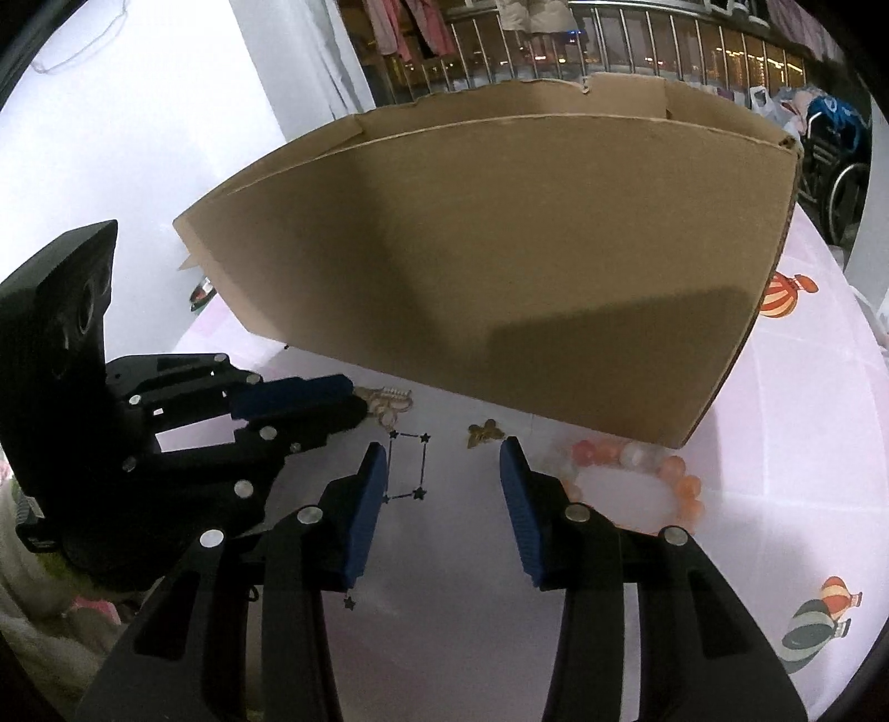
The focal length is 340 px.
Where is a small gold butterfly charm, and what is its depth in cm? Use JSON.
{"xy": [483, 434], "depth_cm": 14.1}
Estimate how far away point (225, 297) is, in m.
0.217
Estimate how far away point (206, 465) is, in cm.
9.6
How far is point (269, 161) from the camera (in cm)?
22.4
